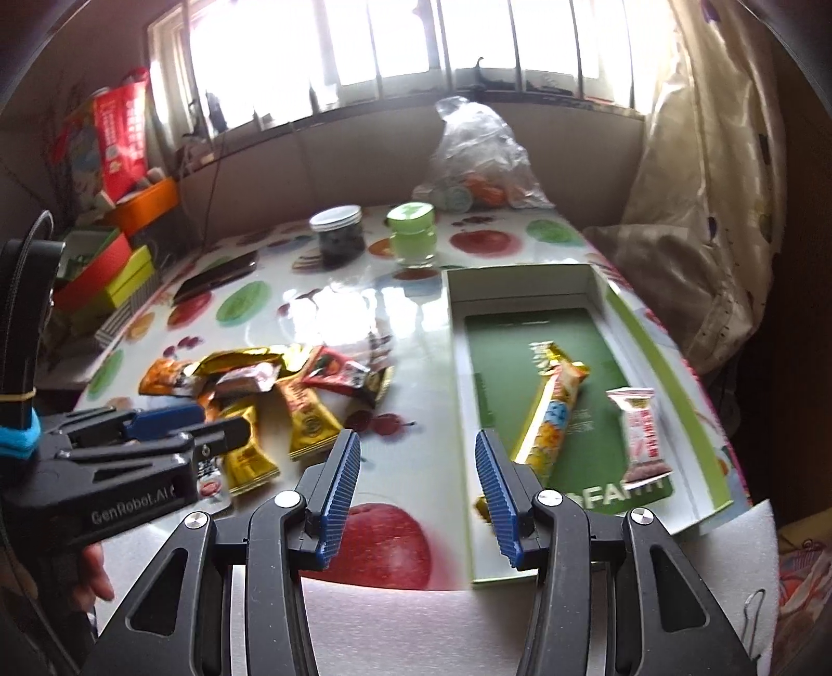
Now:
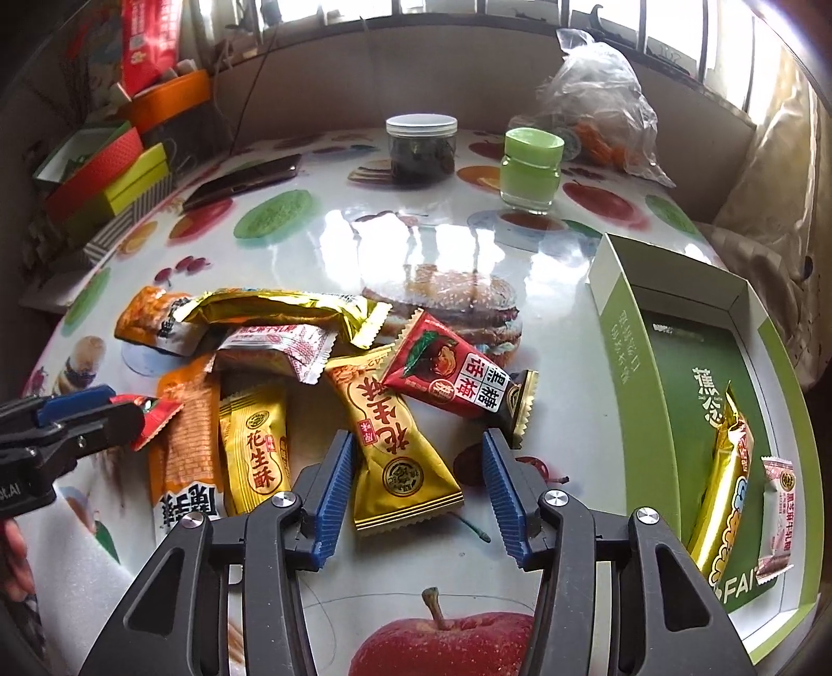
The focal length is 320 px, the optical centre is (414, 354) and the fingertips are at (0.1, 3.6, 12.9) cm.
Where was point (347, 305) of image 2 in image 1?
[287, 349]
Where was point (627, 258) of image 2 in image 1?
[458, 283]
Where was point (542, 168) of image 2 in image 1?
[417, 233]
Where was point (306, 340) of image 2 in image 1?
[264, 371]
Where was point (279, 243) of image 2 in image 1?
[248, 321]
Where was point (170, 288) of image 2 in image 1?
[177, 358]
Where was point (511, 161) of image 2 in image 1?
[397, 234]
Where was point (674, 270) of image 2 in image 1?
[510, 279]
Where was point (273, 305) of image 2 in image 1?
[245, 356]
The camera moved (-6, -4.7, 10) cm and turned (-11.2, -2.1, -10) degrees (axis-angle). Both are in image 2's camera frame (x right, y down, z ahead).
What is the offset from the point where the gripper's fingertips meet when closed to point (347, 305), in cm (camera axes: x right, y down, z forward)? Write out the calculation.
In image 1: (287, 349)
Lens distortion: too large to triangulate
Estimated depth ≈ 15.0 cm
Right of the camera = (x - centre x) × depth / focal length = (347 - 414) × 15.0 / 320 = -3.1 cm
Down from the camera = (y - centre y) × depth / focal length = (305 - 354) × 15.0 / 320 = -2.3 cm
From the fingertips = (right, down, depth) - fingertips = (-3.1, -2.3, 15.0) - (0.1, 3.6, 12.9) = (-3.2, -5.9, 2.1) cm
Between the fingers? no
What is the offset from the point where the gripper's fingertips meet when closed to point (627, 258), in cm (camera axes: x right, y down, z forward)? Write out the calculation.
In image 1: (458, 283)
Lens distortion: too large to triangulate
Estimated depth ≈ 16.3 cm
Right of the camera ≈ 13.4 cm
Down from the camera ≈ -6.1 cm
From the fingertips = (right, down, depth) - fingertips = (13.4, -6.1, 16.3) - (0.1, 3.6, 12.9) = (13.3, -9.7, 3.4) cm
Between the fingers? no
